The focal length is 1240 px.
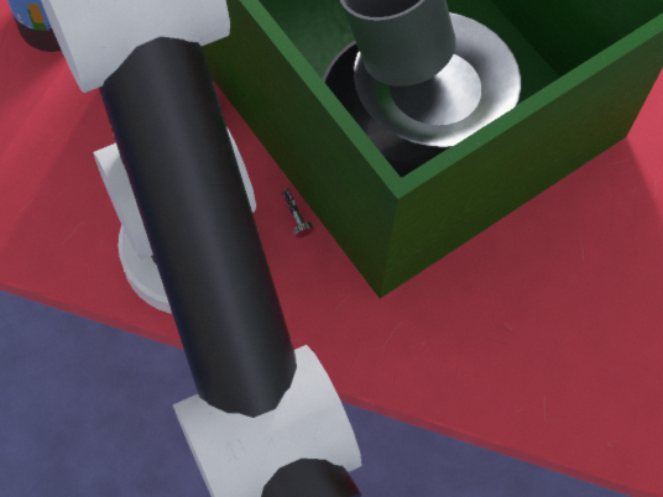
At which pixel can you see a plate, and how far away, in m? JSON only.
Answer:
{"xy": [449, 93], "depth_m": 1.154}

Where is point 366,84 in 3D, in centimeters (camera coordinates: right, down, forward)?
(3.3, -15.1, 114.1)

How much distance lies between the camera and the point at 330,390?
2.799 ft

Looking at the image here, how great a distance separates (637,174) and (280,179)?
0.346 meters

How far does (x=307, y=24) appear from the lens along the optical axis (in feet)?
4.131

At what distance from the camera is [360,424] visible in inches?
71.66

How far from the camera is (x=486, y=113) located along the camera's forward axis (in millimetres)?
1137

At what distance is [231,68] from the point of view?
1149mm

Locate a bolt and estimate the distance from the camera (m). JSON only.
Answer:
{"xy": [297, 216], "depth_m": 1.164}

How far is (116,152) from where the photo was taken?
98.3cm

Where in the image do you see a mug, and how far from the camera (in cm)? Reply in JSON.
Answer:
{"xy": [405, 35], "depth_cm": 106.1}

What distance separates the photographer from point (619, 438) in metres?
1.105

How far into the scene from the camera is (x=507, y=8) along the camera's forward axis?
4.115 feet

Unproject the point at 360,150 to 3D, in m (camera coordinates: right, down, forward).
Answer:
(0.023, -0.076, 0.961)

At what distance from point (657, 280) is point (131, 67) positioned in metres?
0.593
